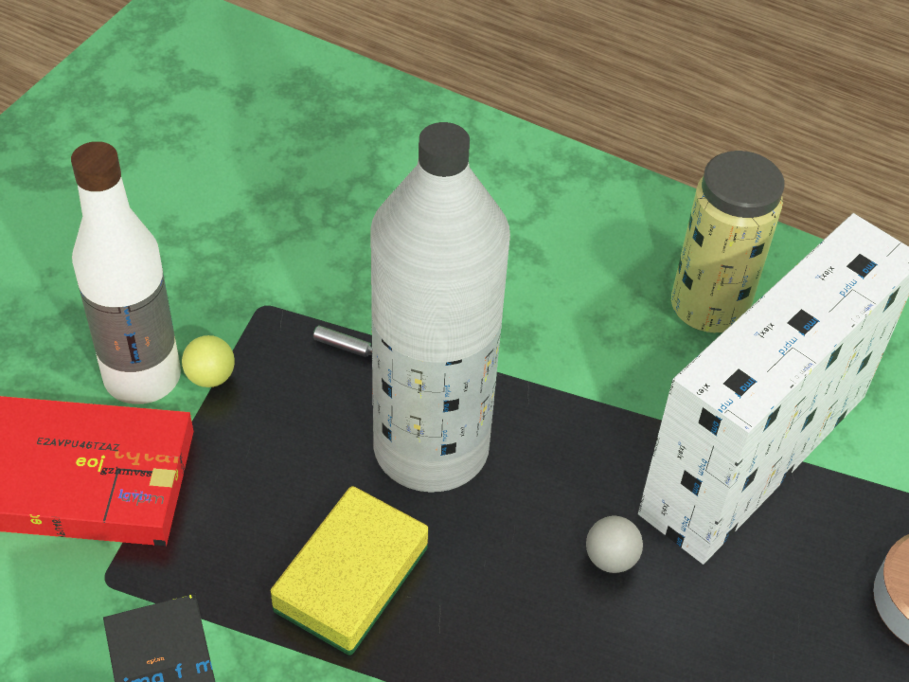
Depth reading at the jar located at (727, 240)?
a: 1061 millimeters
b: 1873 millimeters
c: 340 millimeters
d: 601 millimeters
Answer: a: 1061 millimeters
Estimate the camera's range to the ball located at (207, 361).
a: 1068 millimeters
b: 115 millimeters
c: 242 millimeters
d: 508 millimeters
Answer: a: 1068 millimeters
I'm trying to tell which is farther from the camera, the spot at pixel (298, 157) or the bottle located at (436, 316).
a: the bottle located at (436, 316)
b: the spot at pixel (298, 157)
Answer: b: the spot at pixel (298, 157)
